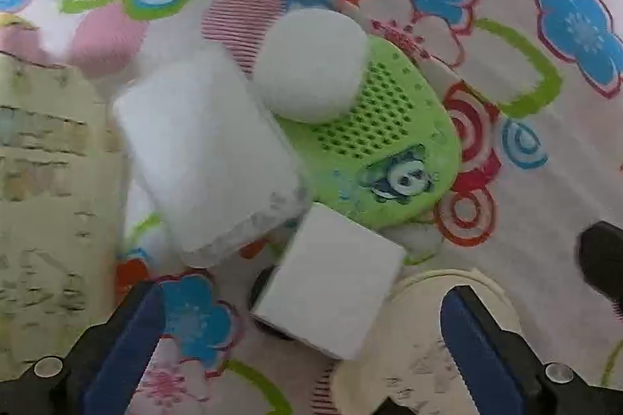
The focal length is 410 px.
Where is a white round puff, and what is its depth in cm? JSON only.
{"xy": [313, 64], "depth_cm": 16.5}
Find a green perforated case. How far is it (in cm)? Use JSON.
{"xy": [375, 136], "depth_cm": 17.4}
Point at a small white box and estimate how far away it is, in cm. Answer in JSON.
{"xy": [329, 288], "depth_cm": 13.4}
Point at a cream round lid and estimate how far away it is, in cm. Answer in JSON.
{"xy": [430, 368], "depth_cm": 14.2}
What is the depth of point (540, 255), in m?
0.16
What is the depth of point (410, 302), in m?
0.15
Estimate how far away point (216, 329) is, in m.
0.16
